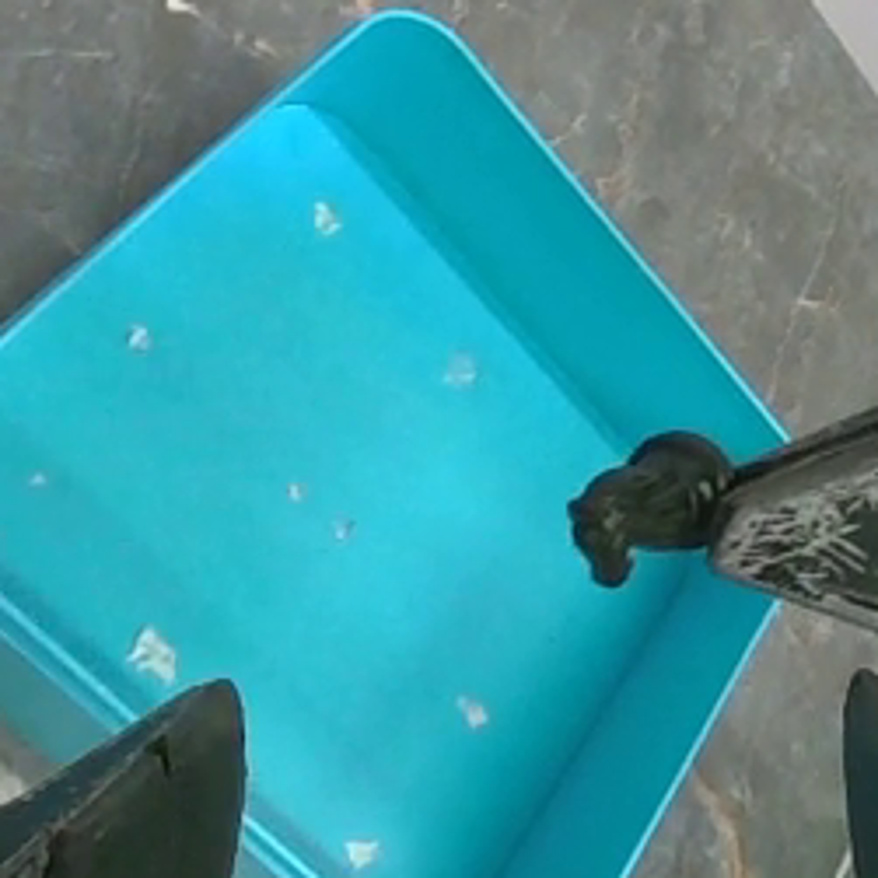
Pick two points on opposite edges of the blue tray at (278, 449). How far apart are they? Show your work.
Real span ≈ 19.3 cm
Edge pixels: (97, 253), (659, 815)
Span in the image = √((659 − 97)² + (815 − 253)²) = 795 px
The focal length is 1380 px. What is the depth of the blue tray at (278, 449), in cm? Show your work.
Distance from the camera = focal length × real span / span in the image = 1380 × 19.3 / 795 = 33.5 cm
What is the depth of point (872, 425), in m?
0.192
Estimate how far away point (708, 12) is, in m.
0.488
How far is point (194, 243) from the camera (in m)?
0.348
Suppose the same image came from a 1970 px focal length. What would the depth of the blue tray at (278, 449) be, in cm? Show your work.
Distance from the camera = focal length × real span / span in the image = 1970 × 19.3 / 795 = 47.8 cm
